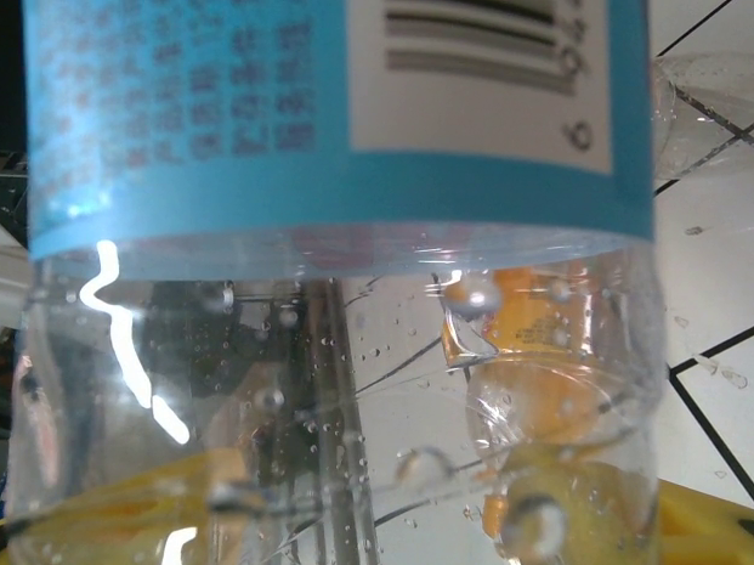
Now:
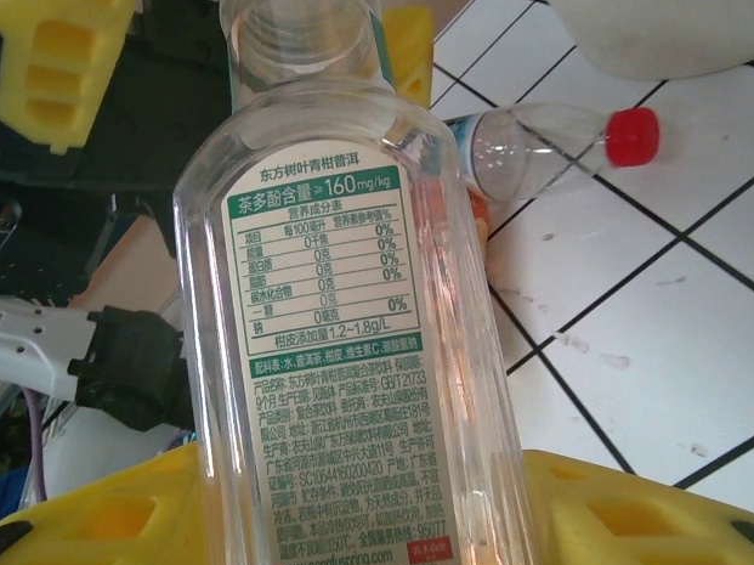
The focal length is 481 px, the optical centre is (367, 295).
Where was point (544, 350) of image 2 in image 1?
[680, 376]
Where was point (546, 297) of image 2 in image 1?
[687, 308]
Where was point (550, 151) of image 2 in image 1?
[709, 120]
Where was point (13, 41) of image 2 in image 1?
out of view
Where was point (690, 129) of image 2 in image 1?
out of view
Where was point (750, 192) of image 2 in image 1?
out of view
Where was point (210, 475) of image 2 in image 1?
moved
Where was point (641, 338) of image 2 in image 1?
out of view
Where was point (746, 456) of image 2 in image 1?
out of view
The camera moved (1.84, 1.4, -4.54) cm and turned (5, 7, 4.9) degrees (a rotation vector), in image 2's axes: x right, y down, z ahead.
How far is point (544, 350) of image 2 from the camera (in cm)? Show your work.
Same point in image 1: (680, 376)
Lens distortion: small
Without the rotation = (680, 376) rotated by (-5, -7, -4.9) degrees = (613, 389)
Disparity in x = 613 - 544 = 69 px
Pixels from centre = 613 - 367 = 246 px
Depth = (focal length * move right - pixels from centre * move ahead) / disparity = (481 * 1.84 - 246 * (-4.54)) / 69 = (885.04 - (-1116.84)) / 69 = 2001.88 / 69 = 29.0 cm
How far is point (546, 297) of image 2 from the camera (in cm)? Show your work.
Same point in image 1: (687, 308)
Lens distortion: small
Without the rotation = (687, 308) rotated by (-5, -7, -4.9) degrees = (611, 325)
Disparity in x = 611 - 546 = 65 px
Pixels from centre = 611 - 367 = 244 px
Depth = (focal length * move right - pixels from centre * move ahead) / disparity = (481 * 1.84 - 244 * (-4.54)) / 65 = (885.04 - (-1107.76)) / 65 = 1992.8 / 65 = 30.7 cm
